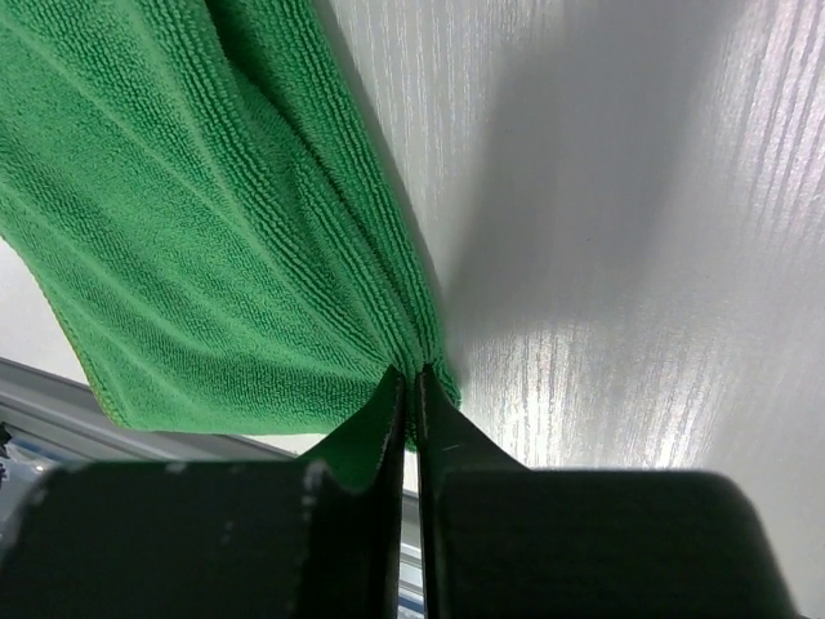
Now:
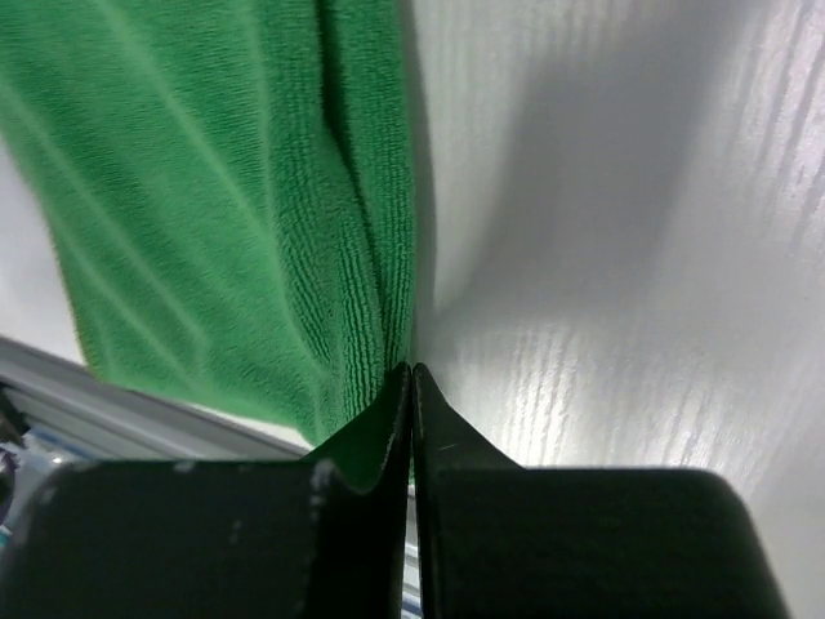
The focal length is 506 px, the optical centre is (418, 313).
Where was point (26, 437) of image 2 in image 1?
[8, 447]
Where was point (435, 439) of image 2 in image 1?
on the gripper
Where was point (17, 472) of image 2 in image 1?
[4, 481]
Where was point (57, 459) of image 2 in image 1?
[39, 467]
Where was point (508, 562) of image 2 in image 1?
on the gripper
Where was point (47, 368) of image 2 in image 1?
[18, 377]
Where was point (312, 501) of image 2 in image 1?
on the gripper
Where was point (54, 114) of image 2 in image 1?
out of view
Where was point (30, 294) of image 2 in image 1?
out of view
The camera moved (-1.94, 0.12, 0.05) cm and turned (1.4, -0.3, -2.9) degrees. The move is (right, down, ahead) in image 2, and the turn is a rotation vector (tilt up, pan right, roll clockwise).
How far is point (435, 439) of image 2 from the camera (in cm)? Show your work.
Same point in image 1: it moves with the camera, so can't triangulate
Estimated depth ~ 9.0 cm
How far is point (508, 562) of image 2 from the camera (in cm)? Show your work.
Same point in image 1: it moves with the camera, so can't triangulate
Estimated depth ~ 3.1 cm
